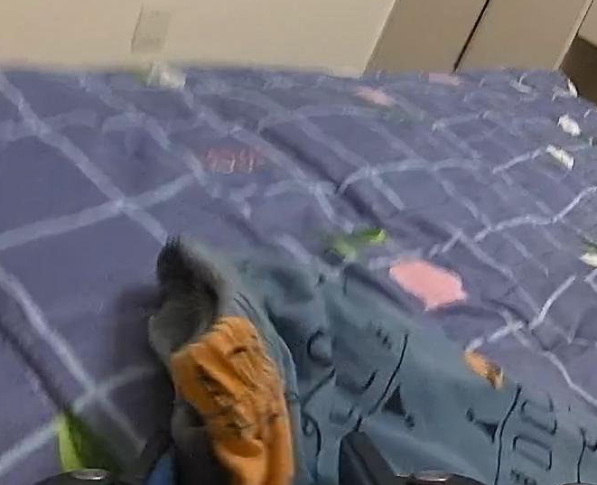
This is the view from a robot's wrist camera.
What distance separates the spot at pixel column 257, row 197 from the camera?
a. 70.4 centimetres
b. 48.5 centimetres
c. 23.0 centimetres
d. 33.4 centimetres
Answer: d.
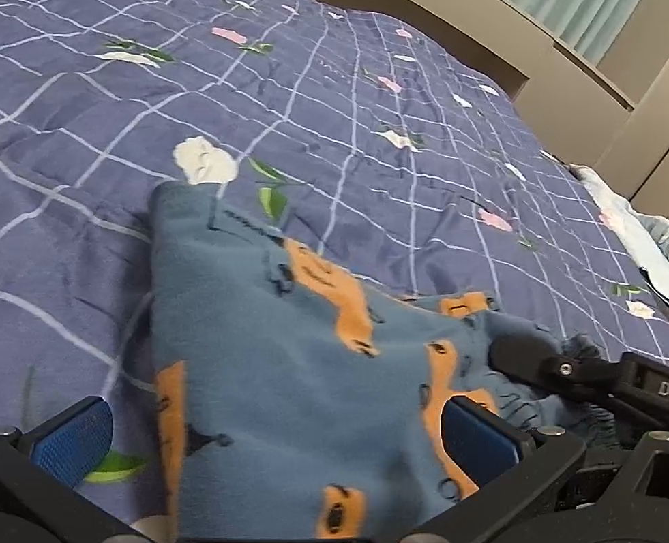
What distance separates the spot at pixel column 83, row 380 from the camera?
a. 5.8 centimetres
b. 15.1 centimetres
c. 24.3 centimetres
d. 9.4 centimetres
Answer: b.
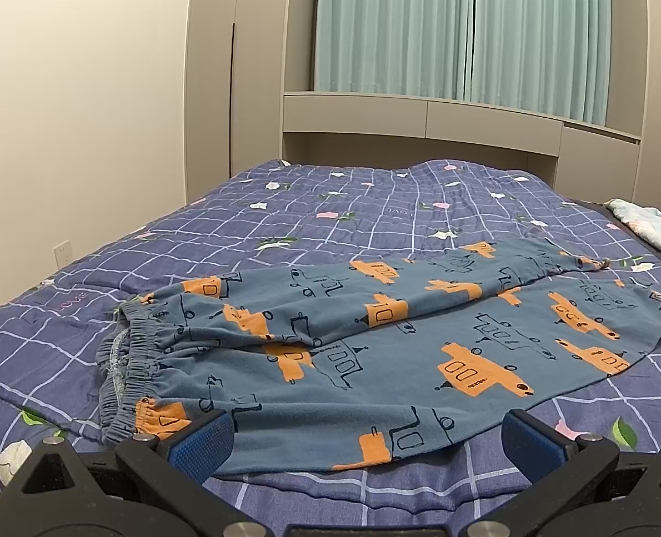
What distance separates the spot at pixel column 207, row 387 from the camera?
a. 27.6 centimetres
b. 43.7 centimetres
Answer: a.
